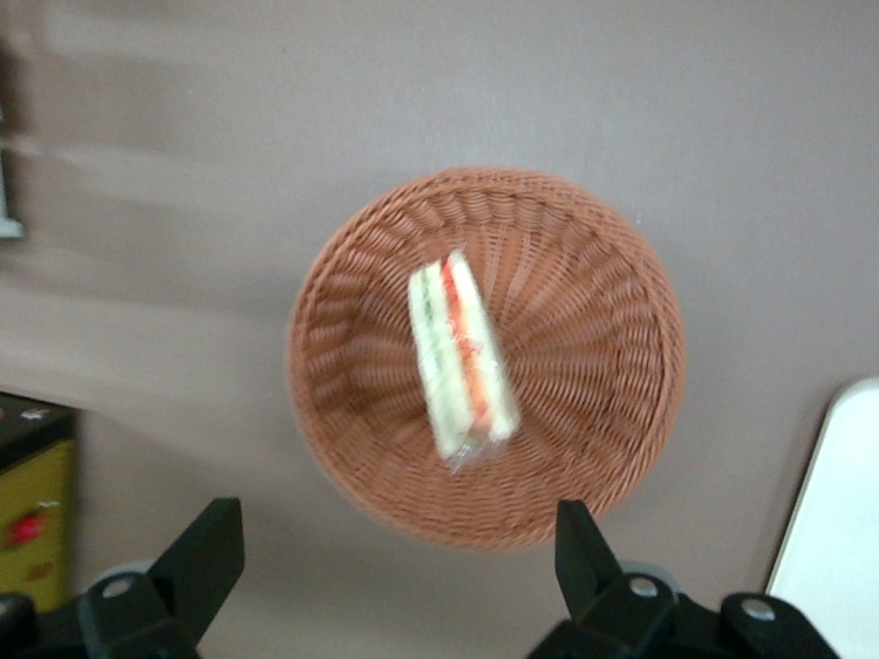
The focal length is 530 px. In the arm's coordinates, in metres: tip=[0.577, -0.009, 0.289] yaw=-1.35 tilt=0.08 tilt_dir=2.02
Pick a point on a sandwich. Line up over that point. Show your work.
Sandwich: at (459, 357)
Going straight down, the gripper lands at: (444, 364)
Offset right in the picture ≈ 0.009 m
Offset up in the picture ≈ 0.004 m
Picture right, in the arm's axes = (cos(yaw), sin(yaw)) = (cos(-1.35), sin(-1.35)) = (0.219, -0.976)
Picture up, in the arm's axes = (-sin(yaw), cos(yaw)) = (0.976, 0.219)
Move = offset right × picture right + offset up × picture up = 0.009 × (0.219, -0.976) + 0.004 × (0.976, 0.219) = (0.006, -0.008) m
Target = tip + move = (0.577, -0.009) + (0.006, -0.008) = (0.583, -0.017) m
Distance to move = √(0.006² + (-0.008)²) = 0.010 m
Lined up before moving (within 0.02 m)? 0.010 < 0.02, so yes
